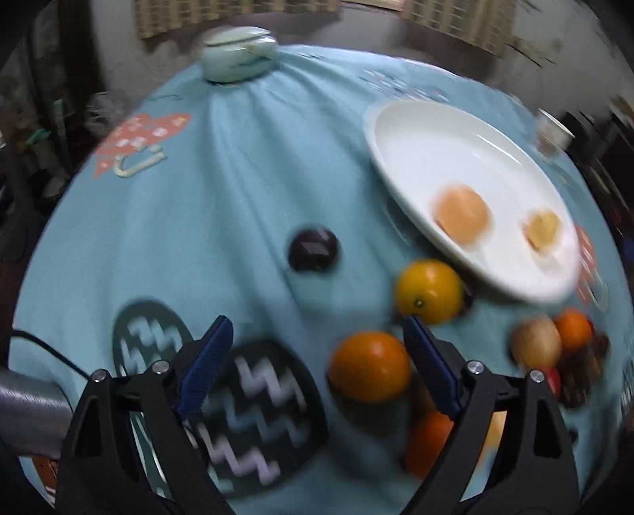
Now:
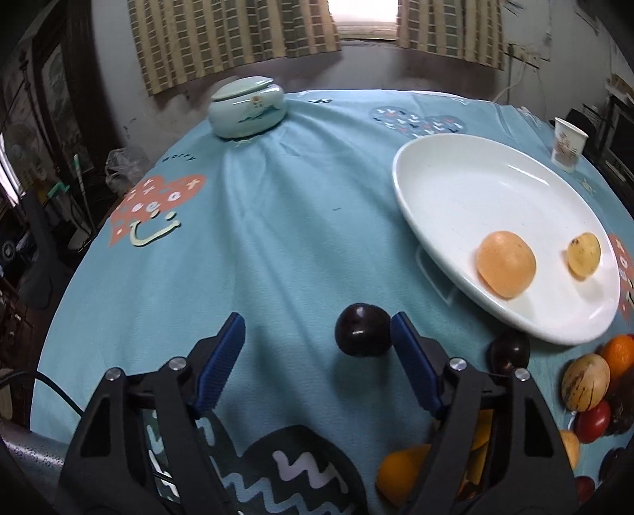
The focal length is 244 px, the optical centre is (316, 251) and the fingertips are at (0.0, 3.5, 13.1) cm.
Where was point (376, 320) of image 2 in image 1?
[330, 244]
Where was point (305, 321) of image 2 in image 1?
[278, 247]
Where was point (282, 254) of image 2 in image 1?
[261, 186]
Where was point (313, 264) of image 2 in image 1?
[288, 197]
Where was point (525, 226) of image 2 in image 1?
[490, 194]
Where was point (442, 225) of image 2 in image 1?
[409, 177]
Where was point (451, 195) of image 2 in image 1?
[422, 154]
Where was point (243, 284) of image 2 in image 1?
[222, 210]
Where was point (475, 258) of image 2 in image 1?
[436, 206]
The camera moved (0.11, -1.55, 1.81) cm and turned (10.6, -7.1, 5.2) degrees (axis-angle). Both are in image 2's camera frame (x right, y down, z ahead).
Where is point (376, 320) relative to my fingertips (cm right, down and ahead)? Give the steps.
Match in image 1: (330, 244)
Lens distortion: too large to triangulate
Depth ≈ 11.8 cm
Right of the camera ≈ 3.1 cm
Down from the camera ≈ 3.6 cm
Offset = (right, down, depth) - fingertips = (3.1, 3.6, 11.8) - (0.0, 3.5, 13.1) = (3.1, 0.1, -1.3) cm
If I closed now, would that point be between the fingertips? maybe
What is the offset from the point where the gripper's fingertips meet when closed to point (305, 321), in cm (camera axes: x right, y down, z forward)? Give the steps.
Match in image 1: (278, 247)
Lens distortion: too large to triangulate
Depth ≈ 14.3 cm
Right of the camera ≈ -0.7 cm
Down from the camera ≈ 4.3 cm
Offset = (right, down, depth) - fingertips = (-0.7, 4.3, 14.3) - (0.0, 3.5, 13.1) = (-0.7, 0.8, 1.2) cm
If I closed now, would that point be between the fingertips? maybe
